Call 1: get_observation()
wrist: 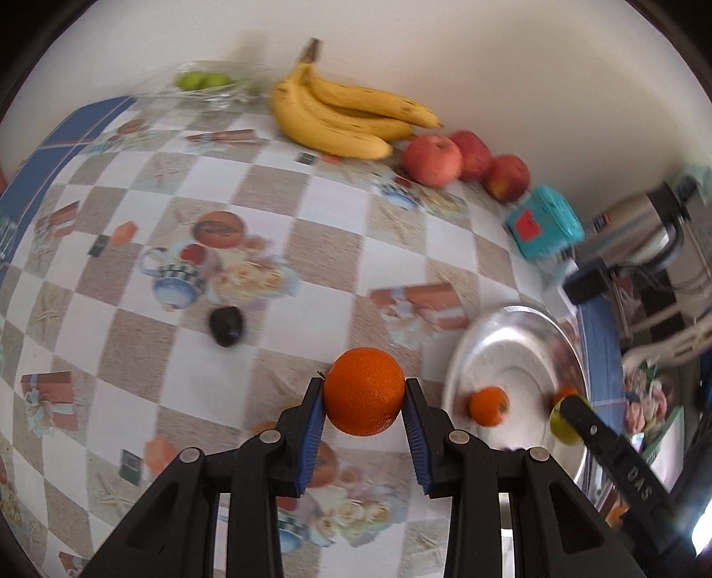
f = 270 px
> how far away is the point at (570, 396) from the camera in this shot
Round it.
0.14 meters
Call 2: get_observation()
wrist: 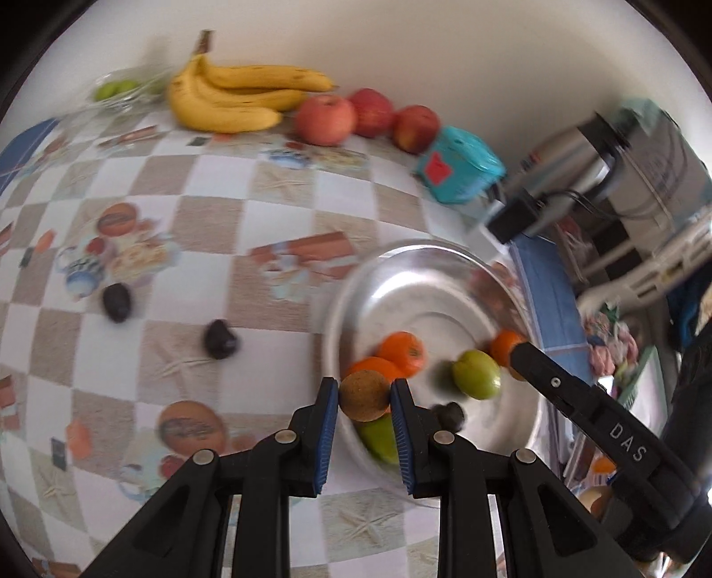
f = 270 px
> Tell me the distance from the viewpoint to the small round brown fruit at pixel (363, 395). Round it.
0.12 meters
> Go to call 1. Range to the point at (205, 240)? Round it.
0.20 meters
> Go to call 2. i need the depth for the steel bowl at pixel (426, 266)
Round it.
0.25 meters
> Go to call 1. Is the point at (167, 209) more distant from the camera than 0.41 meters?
No
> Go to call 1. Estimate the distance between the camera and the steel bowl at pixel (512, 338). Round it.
0.26 meters
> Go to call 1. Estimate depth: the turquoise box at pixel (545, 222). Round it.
0.28 meters
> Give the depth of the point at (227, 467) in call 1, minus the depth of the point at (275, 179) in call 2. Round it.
-0.18 meters
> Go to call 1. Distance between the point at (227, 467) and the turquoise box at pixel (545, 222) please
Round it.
0.38 meters
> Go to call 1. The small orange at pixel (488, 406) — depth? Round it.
0.20 meters
